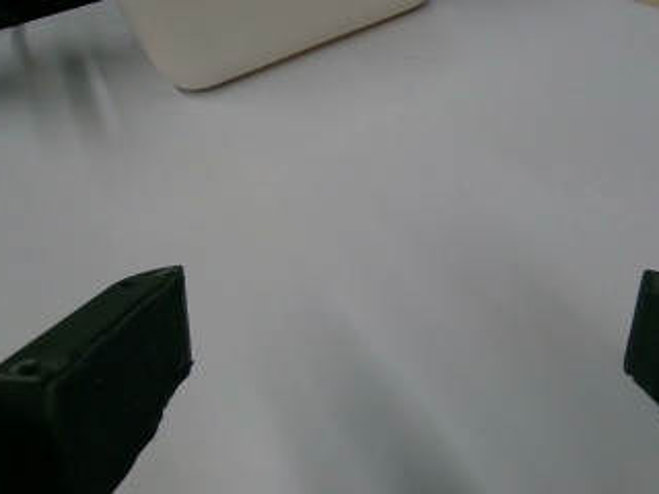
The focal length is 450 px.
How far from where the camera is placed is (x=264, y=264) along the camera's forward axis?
8.71 inches

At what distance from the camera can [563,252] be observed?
0.192m

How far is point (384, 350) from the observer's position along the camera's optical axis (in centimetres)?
17.9

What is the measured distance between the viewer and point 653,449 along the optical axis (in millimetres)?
136

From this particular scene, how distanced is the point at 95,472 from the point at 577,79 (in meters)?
0.317

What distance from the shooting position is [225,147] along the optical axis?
0.293m

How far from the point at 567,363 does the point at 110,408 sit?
0.154 meters

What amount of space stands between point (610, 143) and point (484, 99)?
8.0cm

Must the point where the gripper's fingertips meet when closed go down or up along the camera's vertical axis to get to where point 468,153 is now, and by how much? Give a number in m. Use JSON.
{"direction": "up", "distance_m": 0.059}

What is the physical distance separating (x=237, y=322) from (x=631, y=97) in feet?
0.845

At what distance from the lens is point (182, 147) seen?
0.990 ft

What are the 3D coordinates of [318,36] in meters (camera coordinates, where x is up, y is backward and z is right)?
(0.163, -0.345, -0.008)

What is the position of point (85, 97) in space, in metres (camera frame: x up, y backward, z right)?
(0.120, -0.371, -0.194)

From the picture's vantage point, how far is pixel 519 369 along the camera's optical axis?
0.162m

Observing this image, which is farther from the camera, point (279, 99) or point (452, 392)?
point (279, 99)

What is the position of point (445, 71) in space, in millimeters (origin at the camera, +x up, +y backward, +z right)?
(124, -308, 82)

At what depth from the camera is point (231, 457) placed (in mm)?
164

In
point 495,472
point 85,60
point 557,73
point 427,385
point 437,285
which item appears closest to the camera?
point 495,472

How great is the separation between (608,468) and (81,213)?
0.288m

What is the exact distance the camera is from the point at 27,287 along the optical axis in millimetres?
243

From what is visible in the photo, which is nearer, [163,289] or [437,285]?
[163,289]

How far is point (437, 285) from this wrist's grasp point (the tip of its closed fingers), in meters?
0.089

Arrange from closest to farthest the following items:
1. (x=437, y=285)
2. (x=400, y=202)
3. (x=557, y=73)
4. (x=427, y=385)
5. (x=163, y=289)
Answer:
1. (x=163, y=289)
2. (x=427, y=385)
3. (x=437, y=285)
4. (x=400, y=202)
5. (x=557, y=73)

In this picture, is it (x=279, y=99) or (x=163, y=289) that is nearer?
(x=163, y=289)

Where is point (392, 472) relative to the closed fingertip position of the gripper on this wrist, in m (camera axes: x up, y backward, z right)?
(-0.070, -0.038, 0.004)

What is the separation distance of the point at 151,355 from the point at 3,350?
0.189 meters

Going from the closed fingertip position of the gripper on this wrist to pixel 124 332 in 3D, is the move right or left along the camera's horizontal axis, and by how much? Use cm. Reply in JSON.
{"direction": "left", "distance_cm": 4.8}
